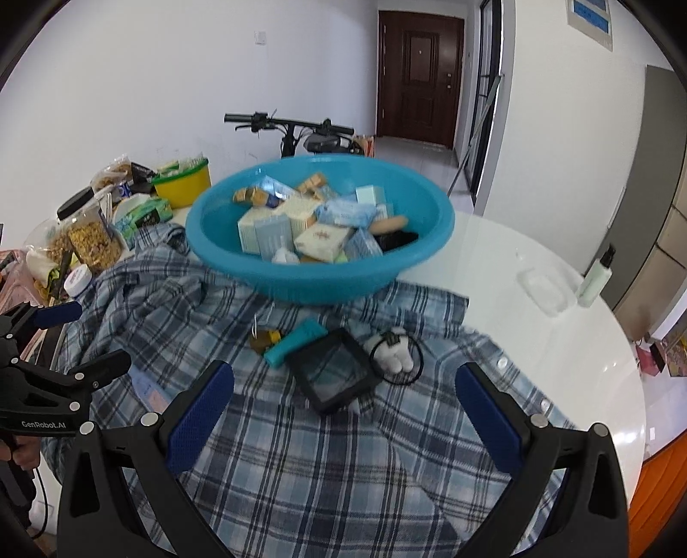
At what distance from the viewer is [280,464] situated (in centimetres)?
18.3

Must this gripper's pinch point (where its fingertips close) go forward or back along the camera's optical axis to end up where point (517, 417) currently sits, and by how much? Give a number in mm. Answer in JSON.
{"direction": "back", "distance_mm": 67}

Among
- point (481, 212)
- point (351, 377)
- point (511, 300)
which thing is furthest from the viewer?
point (481, 212)

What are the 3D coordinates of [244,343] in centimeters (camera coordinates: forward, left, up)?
(27.4, 10.8, -6.3)

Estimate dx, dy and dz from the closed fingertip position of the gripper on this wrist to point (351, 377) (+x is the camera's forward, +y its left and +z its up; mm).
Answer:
(112, -8, -50)

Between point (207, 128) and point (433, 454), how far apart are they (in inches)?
48.05

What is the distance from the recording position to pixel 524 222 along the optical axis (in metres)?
1.353

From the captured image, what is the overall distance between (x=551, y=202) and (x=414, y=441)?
1696 millimetres

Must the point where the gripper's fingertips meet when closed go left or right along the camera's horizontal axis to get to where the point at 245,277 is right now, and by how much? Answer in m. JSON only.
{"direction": "left", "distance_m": 0.083}

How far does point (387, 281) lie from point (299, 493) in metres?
0.240

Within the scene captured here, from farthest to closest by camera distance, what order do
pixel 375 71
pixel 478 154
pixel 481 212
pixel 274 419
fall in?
pixel 375 71 > pixel 478 154 > pixel 481 212 > pixel 274 419

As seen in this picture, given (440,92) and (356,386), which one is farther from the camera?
(440,92)

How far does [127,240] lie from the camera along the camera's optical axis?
40.0 centimetres

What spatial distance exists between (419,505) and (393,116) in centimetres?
433.0

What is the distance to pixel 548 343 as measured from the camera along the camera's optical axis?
0.263 metres

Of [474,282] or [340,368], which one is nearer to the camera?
[340,368]

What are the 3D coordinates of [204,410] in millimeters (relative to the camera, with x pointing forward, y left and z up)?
(78, 49, -45)

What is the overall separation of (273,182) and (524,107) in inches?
55.70

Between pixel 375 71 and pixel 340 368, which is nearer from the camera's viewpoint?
pixel 340 368

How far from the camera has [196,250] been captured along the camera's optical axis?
0.237m

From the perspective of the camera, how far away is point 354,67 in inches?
82.00

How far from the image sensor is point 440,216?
0.284 metres

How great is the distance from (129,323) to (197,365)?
0.128 metres

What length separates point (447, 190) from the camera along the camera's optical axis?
2.299 m

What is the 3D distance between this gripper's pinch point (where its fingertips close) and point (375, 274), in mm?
100

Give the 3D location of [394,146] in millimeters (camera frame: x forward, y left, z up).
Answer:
(3339, -747, 1998)

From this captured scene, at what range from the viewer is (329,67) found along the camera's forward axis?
163.3 centimetres
